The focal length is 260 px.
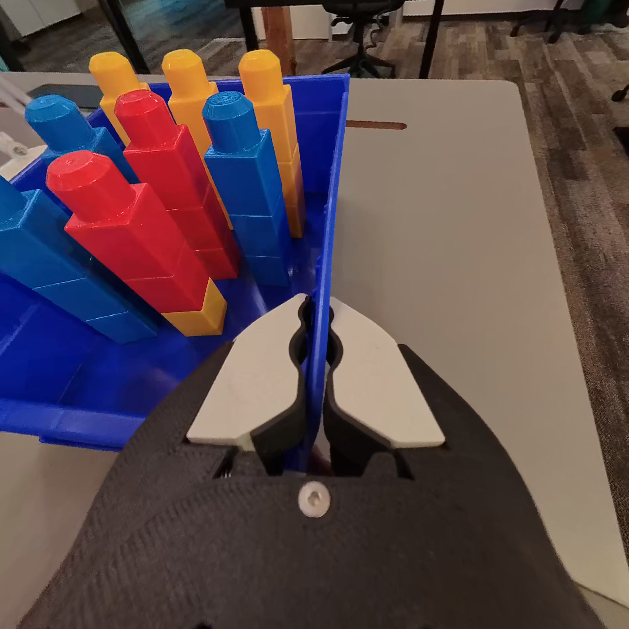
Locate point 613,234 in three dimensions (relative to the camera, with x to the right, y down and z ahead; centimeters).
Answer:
(142.8, -38.4, 126.1)

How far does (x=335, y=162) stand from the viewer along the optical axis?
158 millimetres

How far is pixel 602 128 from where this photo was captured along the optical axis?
1729 mm

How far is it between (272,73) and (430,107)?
0.344 meters

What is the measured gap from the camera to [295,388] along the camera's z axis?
78mm

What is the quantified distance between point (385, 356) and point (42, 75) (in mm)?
1024

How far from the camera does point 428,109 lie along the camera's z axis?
0.395 m

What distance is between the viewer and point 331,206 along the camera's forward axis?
0.138 meters

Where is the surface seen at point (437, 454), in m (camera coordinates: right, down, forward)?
(0.029, 0.033, 0.062)

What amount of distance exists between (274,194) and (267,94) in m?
0.067

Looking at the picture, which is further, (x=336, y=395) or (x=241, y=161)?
(x=241, y=161)

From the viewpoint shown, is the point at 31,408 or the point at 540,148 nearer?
the point at 31,408

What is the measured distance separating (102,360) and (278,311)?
186 millimetres

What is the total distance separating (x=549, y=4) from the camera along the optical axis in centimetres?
275.5

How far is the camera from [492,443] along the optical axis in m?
0.064

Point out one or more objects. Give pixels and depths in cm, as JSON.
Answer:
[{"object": "full bin", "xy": [315, 221], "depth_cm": 27.7}]

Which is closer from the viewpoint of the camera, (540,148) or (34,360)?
(34,360)

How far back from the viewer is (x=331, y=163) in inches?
10.88
